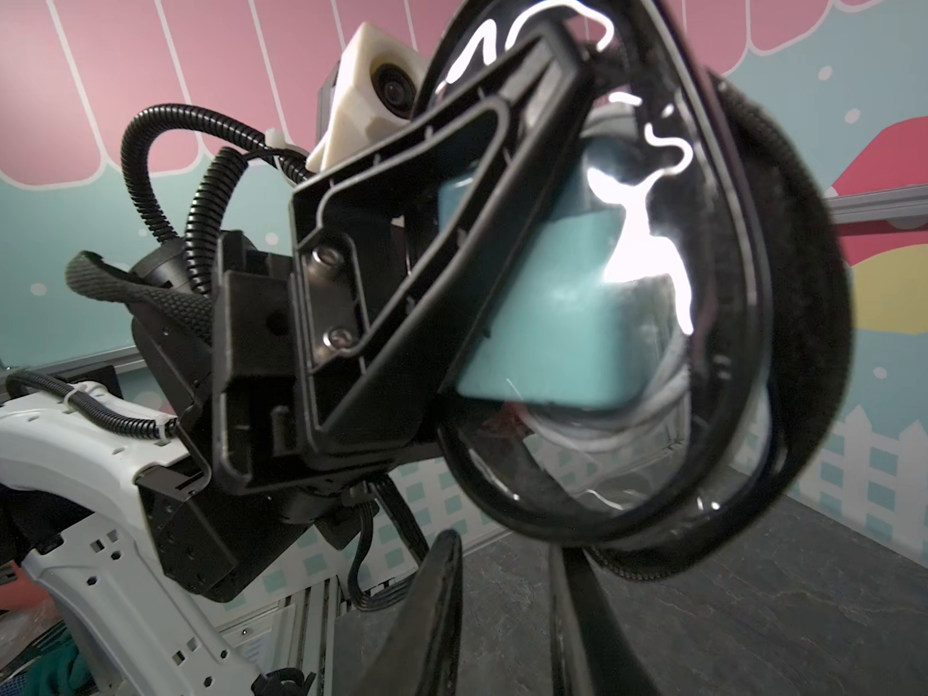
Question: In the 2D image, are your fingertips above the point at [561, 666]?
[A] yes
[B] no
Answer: [A] yes

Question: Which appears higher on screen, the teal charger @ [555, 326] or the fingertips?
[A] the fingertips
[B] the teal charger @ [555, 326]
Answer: [B] the teal charger @ [555, 326]

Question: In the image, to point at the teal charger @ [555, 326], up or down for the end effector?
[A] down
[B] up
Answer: [B] up

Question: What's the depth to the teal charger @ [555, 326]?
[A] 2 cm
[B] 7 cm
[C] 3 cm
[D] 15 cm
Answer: [B] 7 cm

